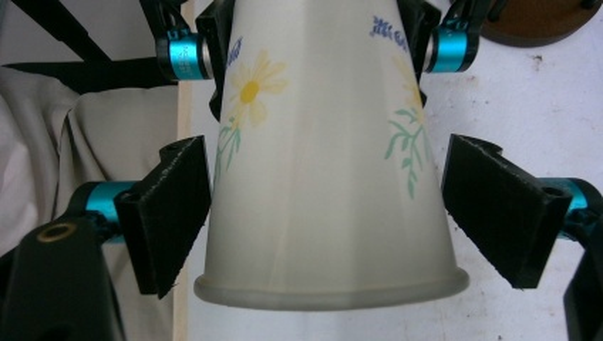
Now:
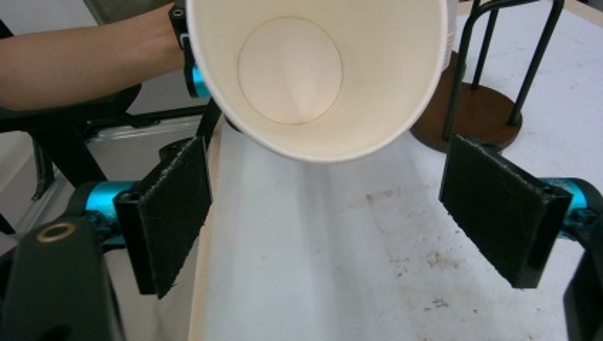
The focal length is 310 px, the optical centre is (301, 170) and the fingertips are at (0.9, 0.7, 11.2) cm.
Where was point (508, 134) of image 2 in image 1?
[578, 20]
